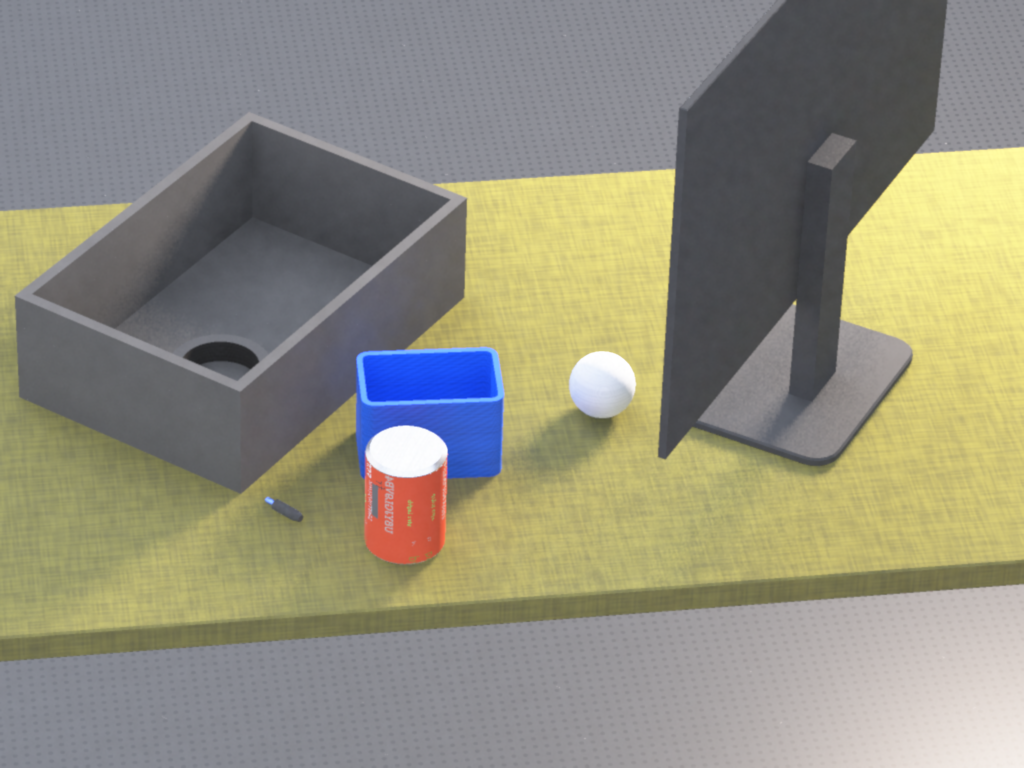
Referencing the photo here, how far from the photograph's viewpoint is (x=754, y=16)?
6.121m

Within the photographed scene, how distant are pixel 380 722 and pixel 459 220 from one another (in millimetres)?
730

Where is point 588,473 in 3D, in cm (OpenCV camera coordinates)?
(7.2, 8.4, 432.1)

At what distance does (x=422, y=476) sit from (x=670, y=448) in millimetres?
226

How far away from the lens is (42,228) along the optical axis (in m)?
4.612

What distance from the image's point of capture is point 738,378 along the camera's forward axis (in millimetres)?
4429

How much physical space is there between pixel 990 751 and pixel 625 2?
1.533 metres

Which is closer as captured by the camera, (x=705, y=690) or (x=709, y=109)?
(x=709, y=109)

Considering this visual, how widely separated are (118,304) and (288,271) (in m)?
0.190

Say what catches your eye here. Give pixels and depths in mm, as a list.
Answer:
- bin (435, 403): 4253 mm
- can (405, 495): 4150 mm

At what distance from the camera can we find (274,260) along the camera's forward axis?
4575 millimetres

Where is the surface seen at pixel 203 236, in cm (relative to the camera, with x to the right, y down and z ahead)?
(-30.7, -14.7, 456.1)

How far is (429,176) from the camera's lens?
579.9 cm

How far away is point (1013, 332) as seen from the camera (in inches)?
177.91

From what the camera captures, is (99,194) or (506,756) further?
(99,194)

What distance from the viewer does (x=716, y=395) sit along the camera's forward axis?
166.21 inches

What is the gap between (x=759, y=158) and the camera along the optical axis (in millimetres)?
4127

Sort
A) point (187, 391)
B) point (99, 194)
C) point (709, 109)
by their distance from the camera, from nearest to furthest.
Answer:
point (709, 109) → point (187, 391) → point (99, 194)
